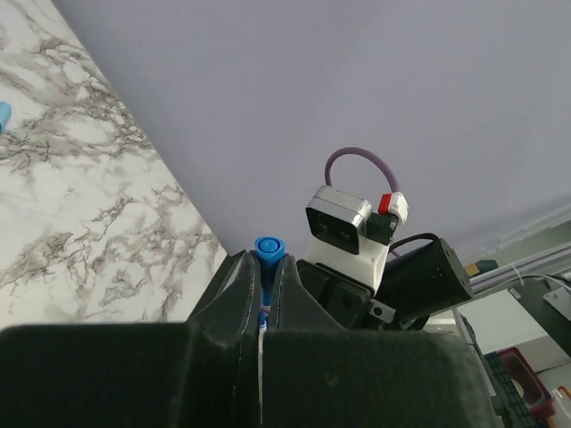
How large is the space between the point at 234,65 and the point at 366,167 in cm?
33.4

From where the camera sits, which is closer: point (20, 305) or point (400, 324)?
point (400, 324)

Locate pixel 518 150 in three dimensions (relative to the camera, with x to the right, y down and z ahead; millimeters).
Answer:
(461, -136, 690)

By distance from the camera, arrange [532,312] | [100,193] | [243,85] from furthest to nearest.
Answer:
[532,312] → [243,85] → [100,193]

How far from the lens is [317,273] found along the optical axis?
9.76 inches

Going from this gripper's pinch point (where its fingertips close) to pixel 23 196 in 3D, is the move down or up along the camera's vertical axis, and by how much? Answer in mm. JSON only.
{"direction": "up", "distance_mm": 44}

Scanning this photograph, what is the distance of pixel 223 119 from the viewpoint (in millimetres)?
718

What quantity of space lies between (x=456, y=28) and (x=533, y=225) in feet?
1.504

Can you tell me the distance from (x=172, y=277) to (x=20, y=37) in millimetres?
427

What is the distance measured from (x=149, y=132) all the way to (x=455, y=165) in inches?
25.39

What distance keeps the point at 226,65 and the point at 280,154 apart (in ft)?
0.668

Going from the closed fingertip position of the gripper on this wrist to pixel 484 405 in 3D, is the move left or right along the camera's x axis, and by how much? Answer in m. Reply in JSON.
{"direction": "right", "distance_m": 0.023}

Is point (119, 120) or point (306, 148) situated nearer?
point (119, 120)

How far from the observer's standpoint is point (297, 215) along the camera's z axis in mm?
780

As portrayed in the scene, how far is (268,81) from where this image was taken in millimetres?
683

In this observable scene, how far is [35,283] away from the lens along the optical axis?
0.377 m

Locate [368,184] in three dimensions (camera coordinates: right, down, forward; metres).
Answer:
(0.171, -0.073, 0.745)

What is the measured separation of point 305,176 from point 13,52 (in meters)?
0.520

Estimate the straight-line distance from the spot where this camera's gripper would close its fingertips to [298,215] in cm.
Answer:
63.2

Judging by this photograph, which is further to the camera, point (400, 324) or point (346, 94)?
point (346, 94)

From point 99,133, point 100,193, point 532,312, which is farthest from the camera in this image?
point 532,312

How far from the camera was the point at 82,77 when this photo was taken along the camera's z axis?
1.978 feet

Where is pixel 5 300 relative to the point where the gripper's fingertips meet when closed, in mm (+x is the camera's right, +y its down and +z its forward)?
(-275, 64, 195)

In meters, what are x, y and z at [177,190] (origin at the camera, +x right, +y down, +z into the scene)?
(-0.224, -0.057, 0.707)

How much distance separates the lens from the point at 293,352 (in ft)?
0.104

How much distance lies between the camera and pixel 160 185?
0.661m

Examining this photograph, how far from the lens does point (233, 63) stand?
2.226 ft
